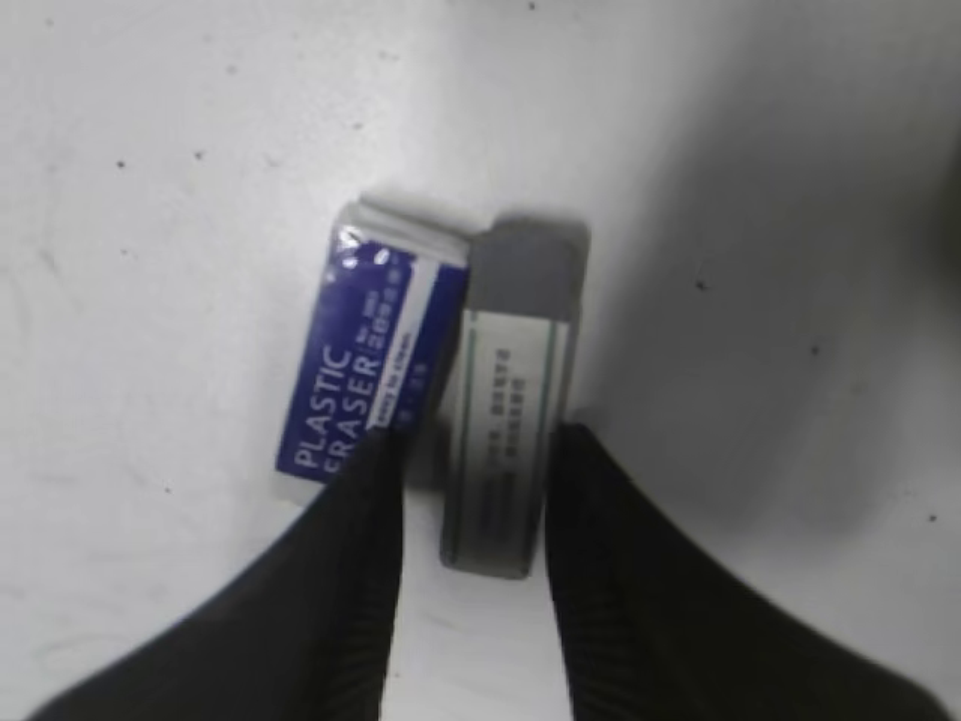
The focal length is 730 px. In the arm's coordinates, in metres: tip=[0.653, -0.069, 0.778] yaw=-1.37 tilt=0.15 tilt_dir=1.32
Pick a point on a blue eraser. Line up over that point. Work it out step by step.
Blue eraser: pixel (370, 370)
Going straight down, the gripper lands at: (476, 487)
Offset right in the picture ~ -0.014 m
Offset up in the picture ~ 0.024 m
Picture right, in the arm's axes = (cos(yaw), sin(yaw)) = (cos(-1.37), sin(-1.37)) = (0.199, -0.980)
Picture up, in the arm's axes = (-sin(yaw), cos(yaw)) = (0.980, 0.199)
Move = offset right * picture right + offset up * picture up = -0.014 * (0.199, -0.980) + 0.024 * (0.980, 0.199) = (0.021, 0.018) m
New position = tip + move = (0.653, -0.069) + (0.021, 0.018) = (0.674, -0.051) m
Distance to move = sqrt(0.021**2 + 0.018**2) = 0.028 m
Lined up already (within 0.02 m)? 0.028 >= 0.02, so no
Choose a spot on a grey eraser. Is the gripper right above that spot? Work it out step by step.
Grey eraser: pixel (508, 415)
Going straight down, the gripper lands at: (476, 487)
Offset right in the picture ~ 0.006 m
Offset up in the picture ~ 0.019 m
Picture right, in the arm's axes = (cos(yaw), sin(yaw)) = (cos(-1.37), sin(-1.37)) = (0.199, -0.980)
Picture up, in the arm's axes = (-sin(yaw), cos(yaw)) = (0.980, 0.199)
Move = offset right * picture right + offset up * picture up = 0.006 * (0.199, -0.980) + 0.019 * (0.980, 0.199) = (0.020, -0.002) m
New position = tip + move = (0.653, -0.069) + (0.020, -0.002) = (0.673, -0.071) m
Distance to move = sqrt(0.020**2 + (-0.002)**2) = 0.02010 m
Lined up (within 0.02 m)? 0.02010 >= 0.02, so no
